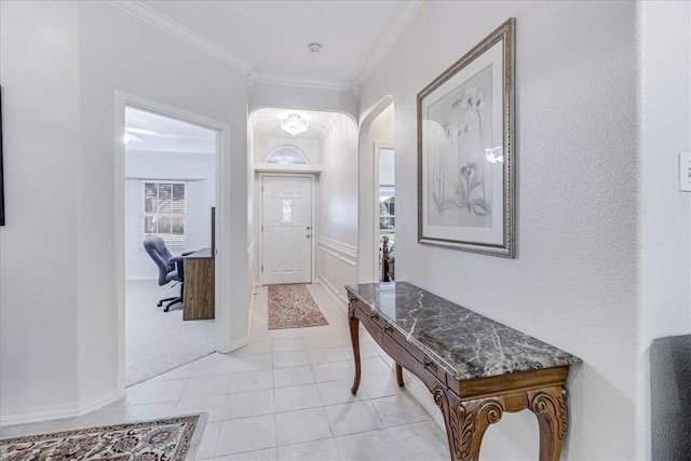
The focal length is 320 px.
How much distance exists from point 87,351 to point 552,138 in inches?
110

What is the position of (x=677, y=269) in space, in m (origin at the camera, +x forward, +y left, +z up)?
(0.94, -0.96, -0.11)

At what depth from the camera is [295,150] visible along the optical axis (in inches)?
238

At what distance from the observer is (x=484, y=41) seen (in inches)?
57.8

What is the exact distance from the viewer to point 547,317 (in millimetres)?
1178

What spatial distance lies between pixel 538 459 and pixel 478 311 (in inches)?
23.1

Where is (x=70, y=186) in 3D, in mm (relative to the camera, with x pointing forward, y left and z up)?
(2010, 1700, 274)

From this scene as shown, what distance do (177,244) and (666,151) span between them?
23.7ft

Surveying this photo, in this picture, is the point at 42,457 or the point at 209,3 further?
the point at 209,3

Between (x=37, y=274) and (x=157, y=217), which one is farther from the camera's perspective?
(x=157, y=217)

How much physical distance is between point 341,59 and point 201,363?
117 inches

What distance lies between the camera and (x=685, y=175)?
0.94m

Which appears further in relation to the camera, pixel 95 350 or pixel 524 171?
pixel 95 350

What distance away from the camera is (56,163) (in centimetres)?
198

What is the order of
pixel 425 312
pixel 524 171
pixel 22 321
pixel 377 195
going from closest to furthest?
pixel 524 171 → pixel 425 312 → pixel 22 321 → pixel 377 195

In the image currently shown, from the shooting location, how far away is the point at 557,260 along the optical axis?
113cm

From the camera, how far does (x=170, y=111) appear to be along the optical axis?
2.52 m

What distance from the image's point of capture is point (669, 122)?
36.4 inches

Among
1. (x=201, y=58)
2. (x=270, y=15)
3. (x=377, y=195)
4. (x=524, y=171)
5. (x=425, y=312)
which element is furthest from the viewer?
(x=377, y=195)

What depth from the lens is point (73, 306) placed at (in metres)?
2.03

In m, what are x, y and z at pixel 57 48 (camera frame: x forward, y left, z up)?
(1.96, 1.74, 1.10)

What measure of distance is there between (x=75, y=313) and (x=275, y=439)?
4.83ft

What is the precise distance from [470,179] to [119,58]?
2426mm
